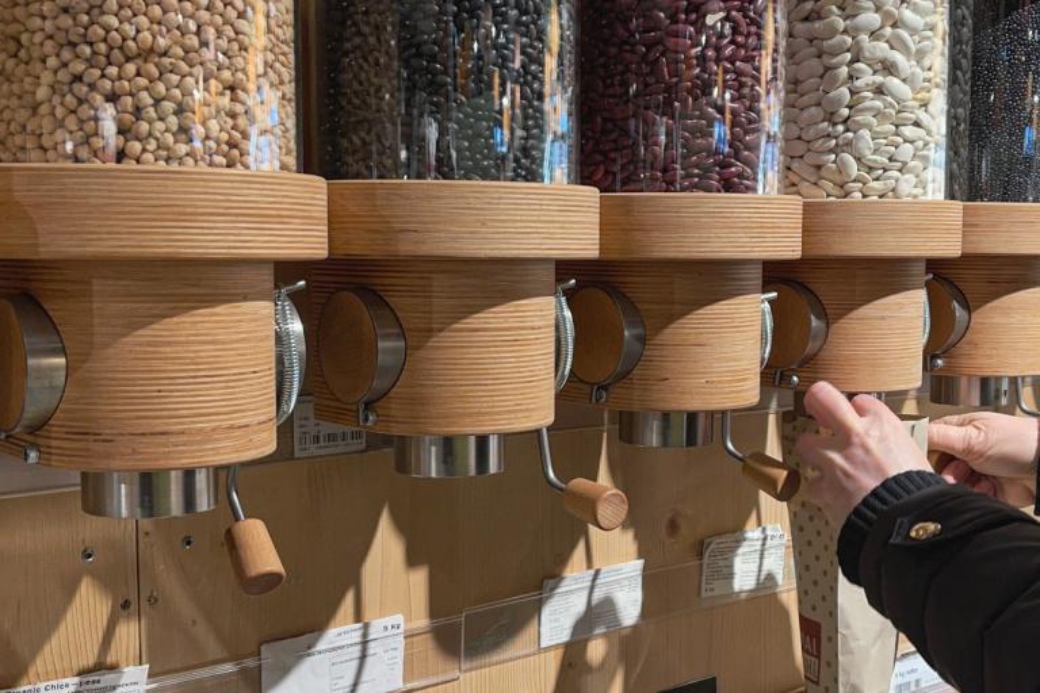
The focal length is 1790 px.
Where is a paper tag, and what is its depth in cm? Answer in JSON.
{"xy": [591, 602], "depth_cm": 150.8}
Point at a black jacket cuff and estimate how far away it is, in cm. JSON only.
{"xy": [875, 509], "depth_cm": 128.7}
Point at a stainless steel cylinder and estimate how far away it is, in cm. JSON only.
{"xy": [148, 493], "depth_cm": 104.0}
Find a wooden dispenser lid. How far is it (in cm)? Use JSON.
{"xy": [463, 218], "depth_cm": 109.2}
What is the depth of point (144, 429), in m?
1.00
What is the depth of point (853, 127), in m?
1.30
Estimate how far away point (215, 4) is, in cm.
102.0
